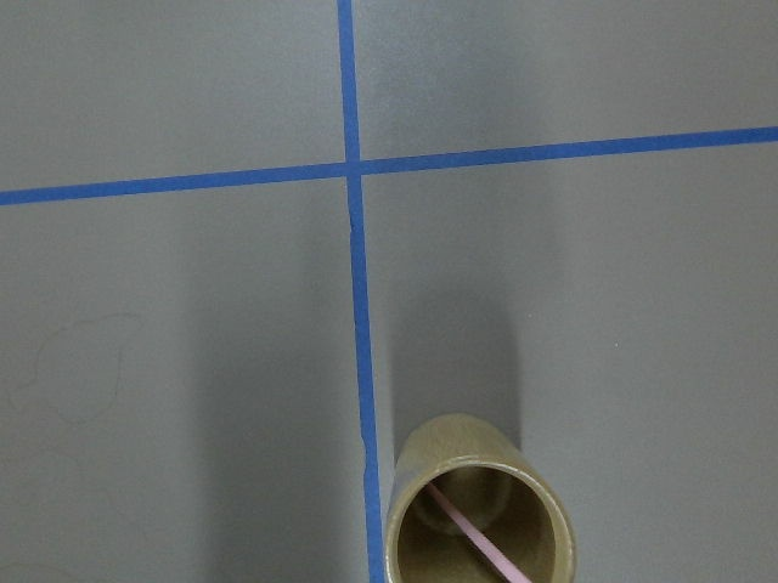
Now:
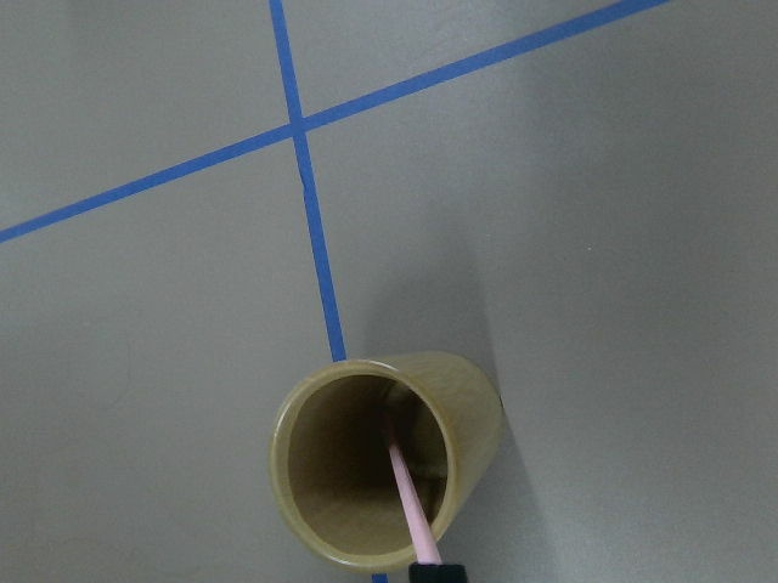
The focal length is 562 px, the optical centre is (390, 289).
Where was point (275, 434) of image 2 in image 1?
[392, 512]
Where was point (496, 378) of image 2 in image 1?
[519, 445]
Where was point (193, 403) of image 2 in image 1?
[194, 429]
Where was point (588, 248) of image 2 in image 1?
[616, 342]
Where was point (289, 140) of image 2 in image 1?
[344, 178]
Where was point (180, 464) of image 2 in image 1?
[169, 492]
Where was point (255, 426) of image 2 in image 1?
[265, 462]
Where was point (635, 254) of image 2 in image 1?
[653, 354]
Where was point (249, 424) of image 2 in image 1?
[258, 459]
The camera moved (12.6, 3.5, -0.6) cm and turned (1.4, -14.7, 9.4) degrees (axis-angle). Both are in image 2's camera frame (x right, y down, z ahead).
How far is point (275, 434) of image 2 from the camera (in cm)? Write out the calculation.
Same point in image 1: (392, 512)
Lens distortion: small
Without the rotation = (392, 512) rotated by (-1.4, 14.7, -9.4) degrees = (580, 522)
Parallax in x = 580 - 275 = 305 px
Pixels from centre = 580 - 390 = 190 px
Depth = (focal length × move right - pixels from centre × move ahead) / parallax = (562 × 12.6 - 190 × (-0.6)) / 305 = (7081.2 - (-114)) / 305 = 7195.2 / 305 = 23.6 cm
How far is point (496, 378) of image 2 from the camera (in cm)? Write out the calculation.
Same point in image 1: (519, 445)
Lens distortion: small
Without the rotation = (519, 445) rotated by (-1.4, 14.7, -9.4) degrees = (714, 439)
Parallax in x = 714 - 496 = 218 px
Pixels from centre = 714 - 390 = 324 px
Depth = (focal length × move right - pixels from centre × move ahead) / parallax = (562 × 12.6 - 324 × (-0.6)) / 218 = (7081.2 - (-194.4)) / 218 = 7275.6 / 218 = 33.4 cm
